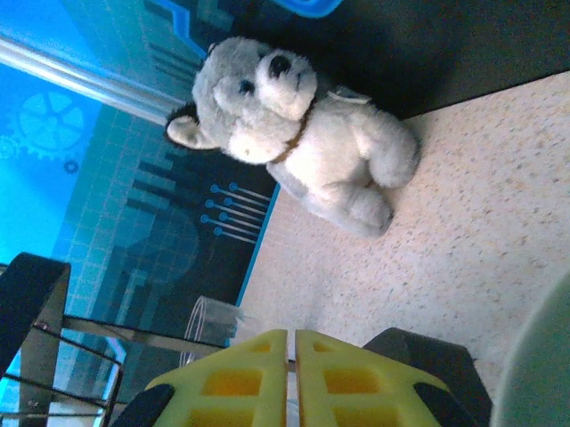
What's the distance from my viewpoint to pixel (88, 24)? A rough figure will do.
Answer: About 45cm.
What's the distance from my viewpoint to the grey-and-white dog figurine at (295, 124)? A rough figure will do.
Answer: About 30cm.
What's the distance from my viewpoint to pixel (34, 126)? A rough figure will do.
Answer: About 69cm.
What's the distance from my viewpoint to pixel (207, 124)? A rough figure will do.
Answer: About 30cm.
